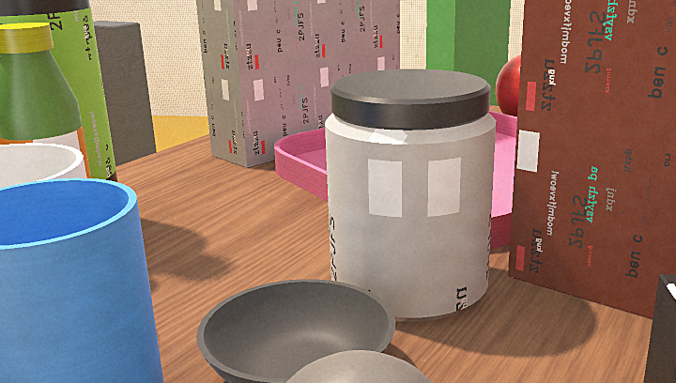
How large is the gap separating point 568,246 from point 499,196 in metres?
0.151

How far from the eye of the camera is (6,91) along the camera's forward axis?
39.1 centimetres

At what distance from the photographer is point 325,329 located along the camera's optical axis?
34.7 cm

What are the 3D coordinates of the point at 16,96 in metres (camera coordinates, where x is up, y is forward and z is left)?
(0.052, 0.390, 0.176)

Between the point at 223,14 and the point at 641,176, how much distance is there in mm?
372

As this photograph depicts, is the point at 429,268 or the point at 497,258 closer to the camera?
the point at 429,268

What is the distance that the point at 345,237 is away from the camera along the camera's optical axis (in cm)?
36.1

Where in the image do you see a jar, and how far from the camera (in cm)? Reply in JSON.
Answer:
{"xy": [411, 188], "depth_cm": 33.3}

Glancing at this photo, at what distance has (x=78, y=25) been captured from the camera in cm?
44.1

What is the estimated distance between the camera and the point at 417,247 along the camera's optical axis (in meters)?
0.343

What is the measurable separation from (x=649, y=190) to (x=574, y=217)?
0.141 feet

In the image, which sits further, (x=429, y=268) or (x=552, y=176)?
(x=552, y=176)

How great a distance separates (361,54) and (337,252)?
0.351m

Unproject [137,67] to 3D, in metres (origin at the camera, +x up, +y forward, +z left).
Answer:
(0.388, 2.219, 0.625)

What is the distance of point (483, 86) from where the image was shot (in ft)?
1.132

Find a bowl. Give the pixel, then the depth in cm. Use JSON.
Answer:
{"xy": [289, 330], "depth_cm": 34.9}

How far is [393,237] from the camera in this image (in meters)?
0.343

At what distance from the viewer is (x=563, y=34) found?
1.135ft
